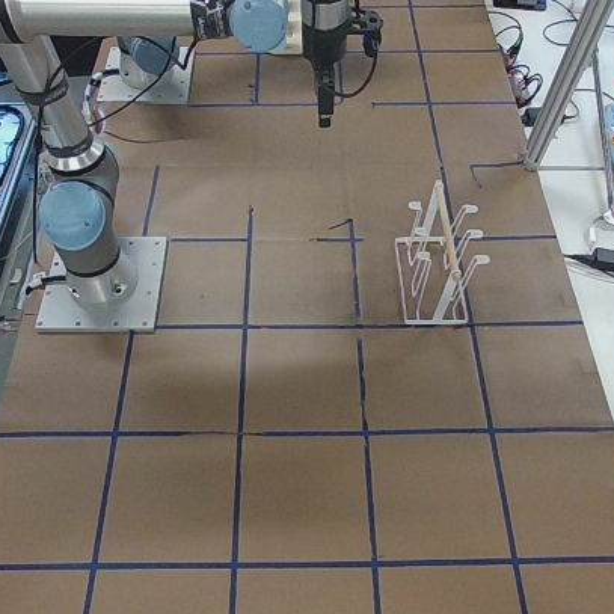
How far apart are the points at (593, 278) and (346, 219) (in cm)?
60.8
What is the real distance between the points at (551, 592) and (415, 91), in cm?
130.4
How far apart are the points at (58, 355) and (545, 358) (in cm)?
99.8
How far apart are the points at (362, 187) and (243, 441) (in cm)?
71.1
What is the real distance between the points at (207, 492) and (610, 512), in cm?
71.4
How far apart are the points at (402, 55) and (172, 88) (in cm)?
67.6
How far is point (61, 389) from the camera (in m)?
1.109
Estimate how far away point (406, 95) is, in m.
1.556
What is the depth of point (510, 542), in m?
0.957
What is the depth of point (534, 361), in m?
1.131
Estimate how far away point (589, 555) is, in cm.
94.7
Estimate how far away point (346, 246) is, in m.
1.282
